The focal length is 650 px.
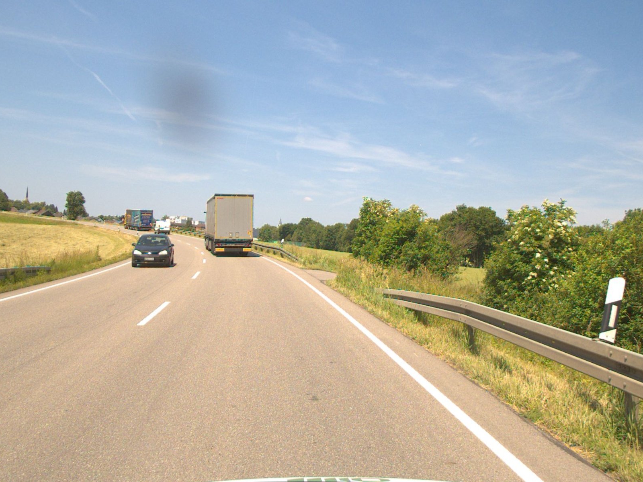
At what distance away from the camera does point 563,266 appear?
1759 cm

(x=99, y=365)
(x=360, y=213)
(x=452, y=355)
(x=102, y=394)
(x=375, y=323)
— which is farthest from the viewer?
(x=360, y=213)

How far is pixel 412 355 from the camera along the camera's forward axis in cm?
856

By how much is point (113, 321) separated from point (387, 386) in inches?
262

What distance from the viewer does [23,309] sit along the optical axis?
13335mm

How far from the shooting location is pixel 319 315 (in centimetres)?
1265

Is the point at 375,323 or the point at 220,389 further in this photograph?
the point at 375,323

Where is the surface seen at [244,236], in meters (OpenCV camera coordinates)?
(-5.02, -0.26, 41.87)

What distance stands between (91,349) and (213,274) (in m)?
16.3

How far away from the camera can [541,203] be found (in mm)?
19966

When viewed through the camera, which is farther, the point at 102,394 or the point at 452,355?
the point at 452,355

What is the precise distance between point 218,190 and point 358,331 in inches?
1257

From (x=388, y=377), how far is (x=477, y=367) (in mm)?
1095

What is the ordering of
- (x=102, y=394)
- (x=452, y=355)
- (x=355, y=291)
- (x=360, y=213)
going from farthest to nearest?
(x=360, y=213) > (x=355, y=291) > (x=452, y=355) > (x=102, y=394)

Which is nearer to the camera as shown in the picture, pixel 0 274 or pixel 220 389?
pixel 220 389

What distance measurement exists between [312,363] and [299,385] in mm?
1111

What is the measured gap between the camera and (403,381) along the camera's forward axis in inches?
277

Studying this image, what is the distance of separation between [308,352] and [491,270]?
13337 mm

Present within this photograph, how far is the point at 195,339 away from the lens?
968 centimetres

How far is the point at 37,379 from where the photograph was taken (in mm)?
6832

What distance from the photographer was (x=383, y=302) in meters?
13.4

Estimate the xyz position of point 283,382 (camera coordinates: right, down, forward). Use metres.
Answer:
(-0.40, 1.44, 6.92)

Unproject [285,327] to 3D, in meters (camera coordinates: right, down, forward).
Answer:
(-0.62, 1.41, 11.04)
